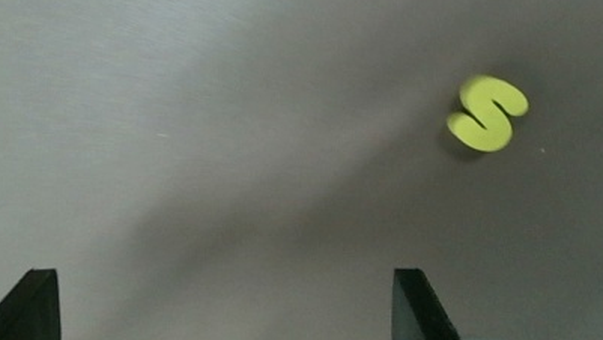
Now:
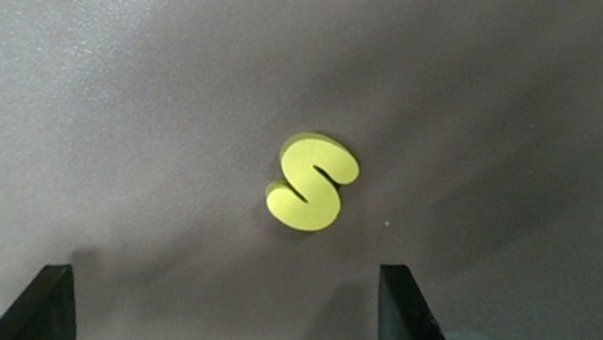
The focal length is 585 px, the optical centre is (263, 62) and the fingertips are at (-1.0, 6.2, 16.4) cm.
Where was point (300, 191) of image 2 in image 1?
[480, 119]
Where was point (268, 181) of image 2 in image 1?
[449, 112]
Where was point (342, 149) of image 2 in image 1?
[514, 88]
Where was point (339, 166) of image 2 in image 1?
[512, 101]
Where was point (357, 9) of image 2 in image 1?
out of view
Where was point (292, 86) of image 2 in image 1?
[472, 37]
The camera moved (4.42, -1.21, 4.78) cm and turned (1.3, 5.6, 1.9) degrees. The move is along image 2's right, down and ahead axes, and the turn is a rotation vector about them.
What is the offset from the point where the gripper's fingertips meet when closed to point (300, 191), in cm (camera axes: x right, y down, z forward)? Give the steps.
Match in image 1: (480, 119)
Lens distortion: small
Without the rotation = (480, 119) rotated by (-1.3, -5.6, -1.9) degrees = (419, 124)
Shift in x = 419 - 300 = 119 px
Pixels from centre = 419 - 263 = 156 px
Depth = (focal length * move right - pixels from centre * move ahead) / shift = (585 * 4.42 - 156 * 4.78) / 119 = (2585.7 - 745.68) / 119 = 1840.02 / 119 = 15.5 cm
Right of the camera = (x - centre x) * depth / focal length = (300 - 263) * 15.5 / 585 = 1.0 cm
Down from the camera = (y - centre y) * depth / focal length = (191 - 62) * 15.5 / 585 = 3.4 cm
From the fingertips = (right, down, depth) - fingertips = (1.0, 3.4, 15.5) - (-1.0, 6.2, 16.4) = (2.0, -2.8, -0.9) cm
Between the fingers? no
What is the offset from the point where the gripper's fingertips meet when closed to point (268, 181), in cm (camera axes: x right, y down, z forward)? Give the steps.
Match in image 1: (449, 112)
Lens distortion: small
Without the rotation = (449, 112) rotated by (-1.3, -5.6, -1.9) degrees = (390, 119)
Shift in x = 390 - 268 = 122 px
Pixels from centre = 390 - 263 = 127 px
Depth = (focal length * move right - pixels from centre * move ahead) / shift = (585 * 4.42 - 127 * 4.78) / 122 = (2585.7 - 607.06) / 122 = 1978.64 / 122 = 16.2 cm
Right of the camera = (x - centre x) * depth / focal length = (268 - 263) * 16.2 / 585 = 0.1 cm
Down from the camera = (y - centre y) * depth / focal length = (181 - 62) * 16.2 / 585 = 3.3 cm
From the fingertips = (right, down, depth) - fingertips = (0.1, 3.3, 16.2) - (-1.0, 6.2, 16.4) = (1.1, -2.9, -0.2) cm
Between the fingers? no
